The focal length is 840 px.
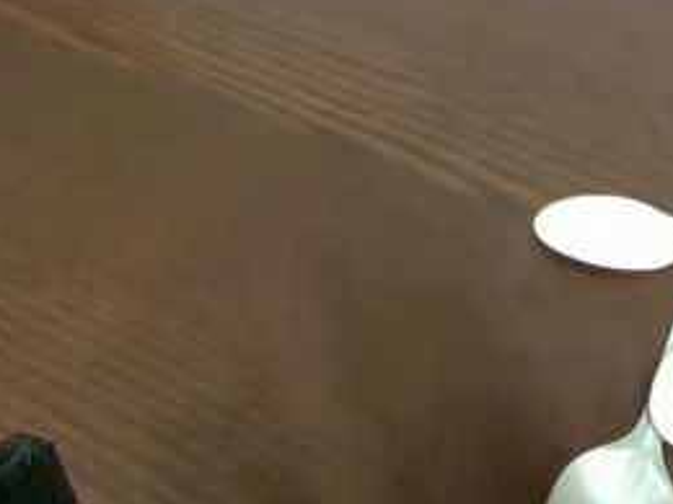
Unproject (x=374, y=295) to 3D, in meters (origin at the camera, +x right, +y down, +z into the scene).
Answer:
(0.014, 0.015, 0.296)

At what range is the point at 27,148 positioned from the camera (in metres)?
0.340

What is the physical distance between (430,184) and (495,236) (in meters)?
0.036

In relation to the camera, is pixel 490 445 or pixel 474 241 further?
pixel 474 241

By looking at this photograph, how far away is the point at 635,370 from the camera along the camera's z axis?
277 millimetres

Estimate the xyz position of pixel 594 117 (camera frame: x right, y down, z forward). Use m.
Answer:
(0.117, -0.061, 0.368)

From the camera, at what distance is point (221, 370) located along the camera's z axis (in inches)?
10.80

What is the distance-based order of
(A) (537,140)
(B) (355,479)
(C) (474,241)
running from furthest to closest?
(A) (537,140)
(C) (474,241)
(B) (355,479)

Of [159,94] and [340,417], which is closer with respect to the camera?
[340,417]

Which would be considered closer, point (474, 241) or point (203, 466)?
point (203, 466)

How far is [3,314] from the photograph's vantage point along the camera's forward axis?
287 mm

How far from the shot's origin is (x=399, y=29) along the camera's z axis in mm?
407

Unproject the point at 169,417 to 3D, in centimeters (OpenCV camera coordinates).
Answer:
(-4.8, 4.9, 26.3)

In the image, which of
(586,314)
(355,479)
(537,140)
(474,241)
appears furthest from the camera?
(537,140)

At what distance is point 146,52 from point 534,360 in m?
0.224

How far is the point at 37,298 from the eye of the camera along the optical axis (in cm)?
29.2

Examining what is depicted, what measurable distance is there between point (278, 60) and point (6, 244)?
0.144 meters

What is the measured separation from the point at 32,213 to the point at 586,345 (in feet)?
0.661

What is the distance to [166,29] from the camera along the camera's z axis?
39.9 cm

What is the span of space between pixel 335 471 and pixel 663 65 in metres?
0.269

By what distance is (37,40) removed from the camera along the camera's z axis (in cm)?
38.8

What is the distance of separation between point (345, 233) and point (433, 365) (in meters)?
0.065

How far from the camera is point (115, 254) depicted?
0.999 ft
